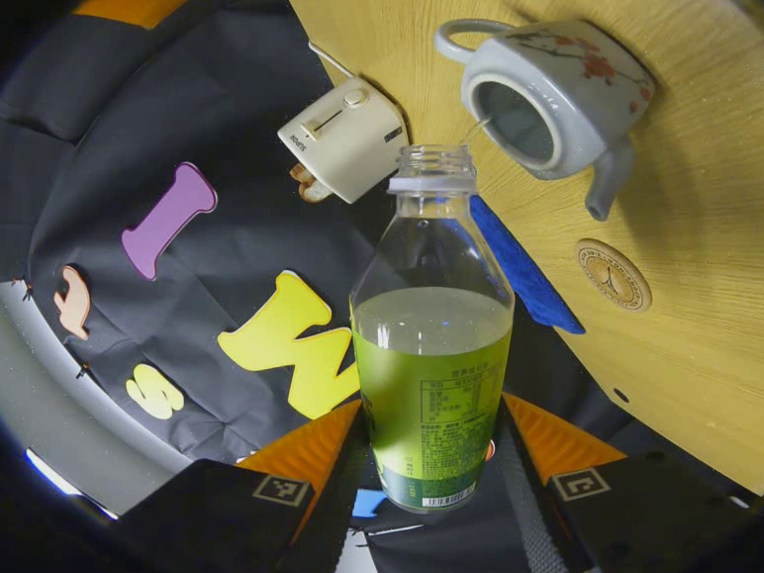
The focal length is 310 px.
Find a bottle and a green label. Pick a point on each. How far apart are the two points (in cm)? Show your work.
Bottle: at (432, 299), depth ≈ 9.3 cm
Green label: at (429, 393), depth ≈ 9.0 cm
Offset in the image plane ≈ 3.4 cm
Depth offset = 9.3 - 9.0 = 0.3 cm
Distance = sqrt(offset in the image plane^2 + depth offset^2) = sqrt(3.4^2 + 0.3^2) = 3.4 cm
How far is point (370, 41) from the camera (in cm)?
29.7
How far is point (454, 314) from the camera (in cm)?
9.1
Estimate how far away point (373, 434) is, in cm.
10.8
